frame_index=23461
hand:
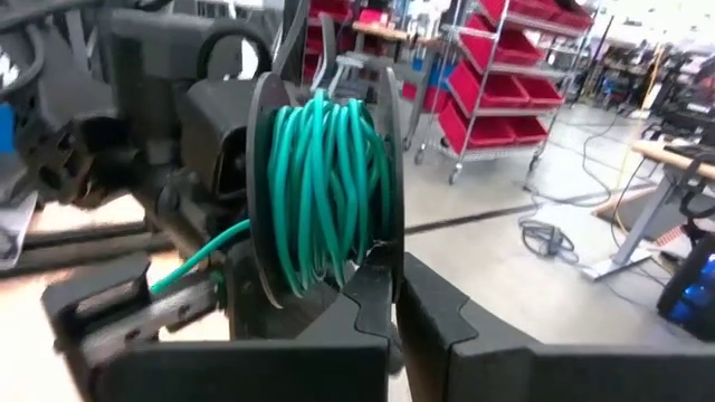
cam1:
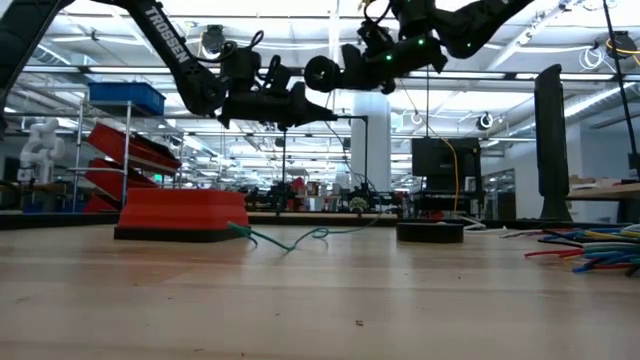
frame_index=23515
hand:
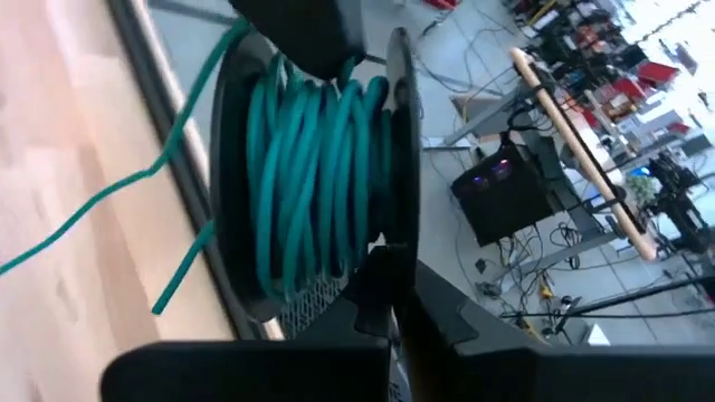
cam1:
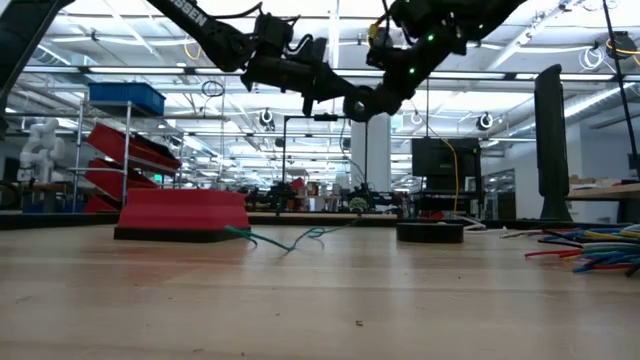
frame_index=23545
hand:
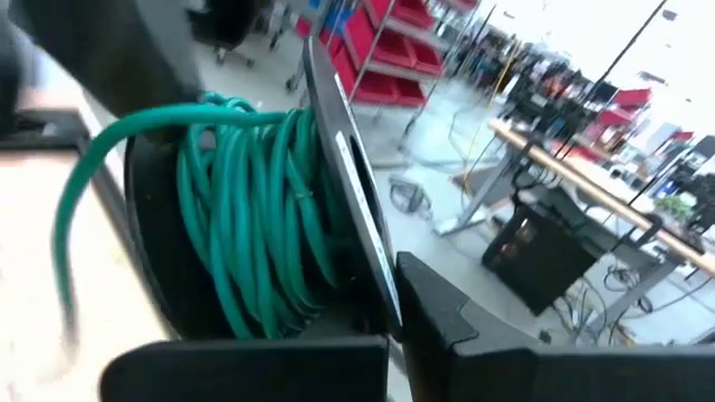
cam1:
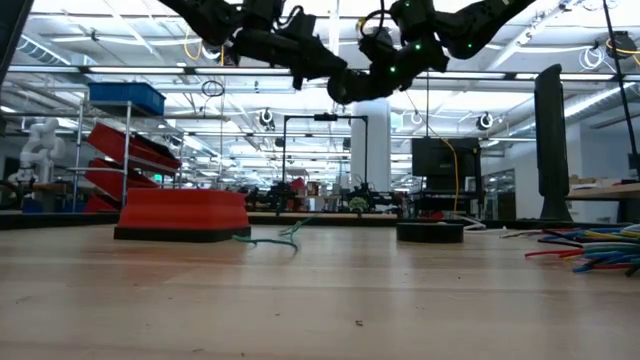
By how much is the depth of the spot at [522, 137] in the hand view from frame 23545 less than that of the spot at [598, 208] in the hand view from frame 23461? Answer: 1.0 m
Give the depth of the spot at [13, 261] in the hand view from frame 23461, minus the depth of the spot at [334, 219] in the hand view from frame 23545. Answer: 0.3 m
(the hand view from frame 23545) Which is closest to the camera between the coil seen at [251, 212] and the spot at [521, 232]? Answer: the coil seen at [251, 212]
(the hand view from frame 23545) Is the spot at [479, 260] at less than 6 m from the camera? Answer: yes
